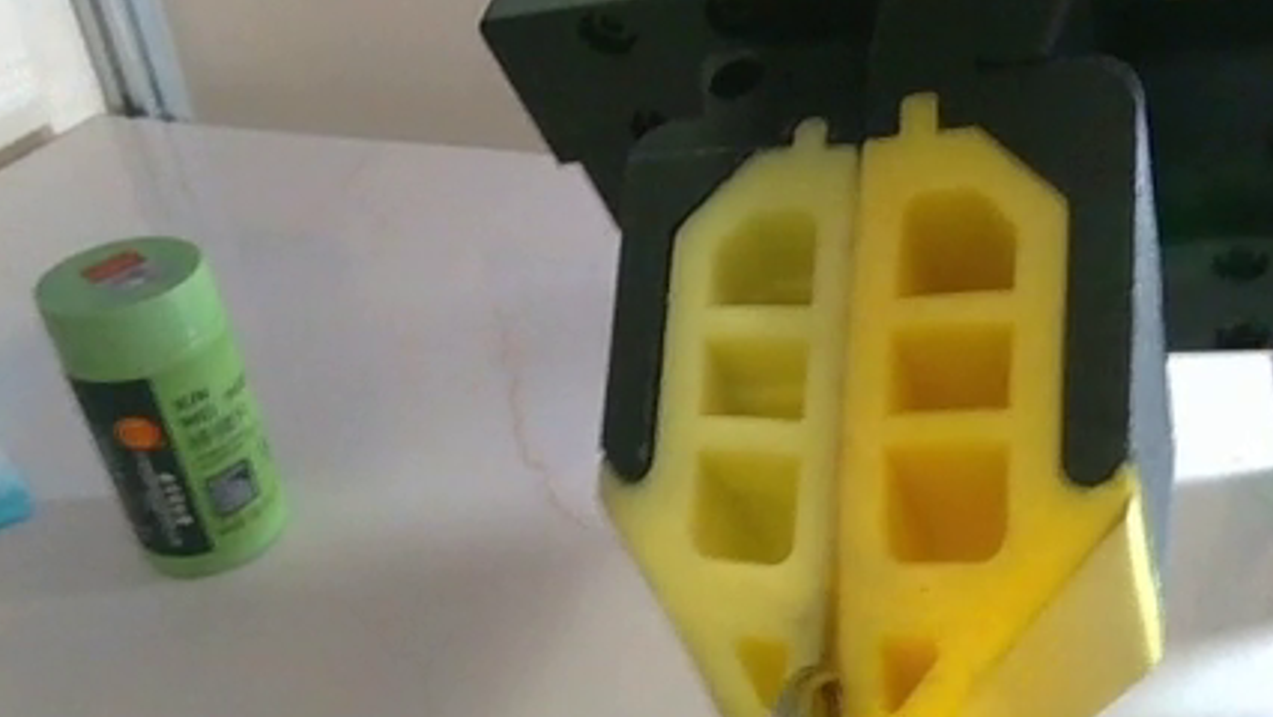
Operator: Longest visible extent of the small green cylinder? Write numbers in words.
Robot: one hundred fifteen millimetres
